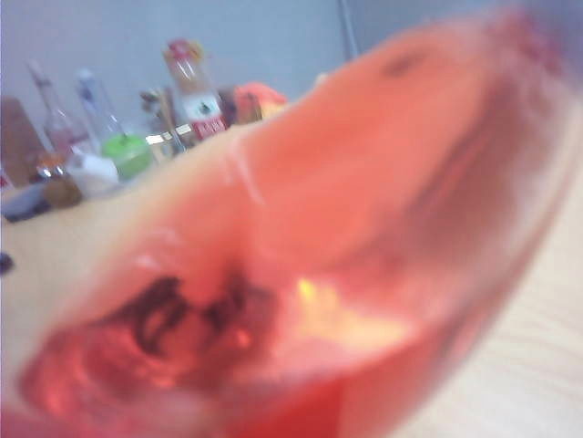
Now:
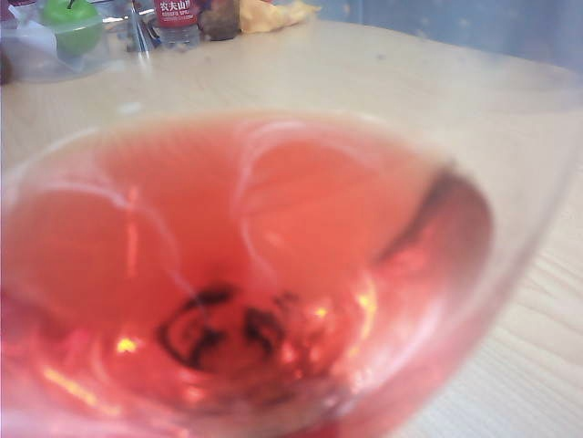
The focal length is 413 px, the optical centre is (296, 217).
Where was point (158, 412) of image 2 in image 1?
out of view
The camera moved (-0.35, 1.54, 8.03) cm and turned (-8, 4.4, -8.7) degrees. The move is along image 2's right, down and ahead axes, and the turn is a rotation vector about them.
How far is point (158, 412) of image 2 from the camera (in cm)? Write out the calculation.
Match in image 1: out of view, so can't triangulate
Depth by eye ≈ 18.3 cm
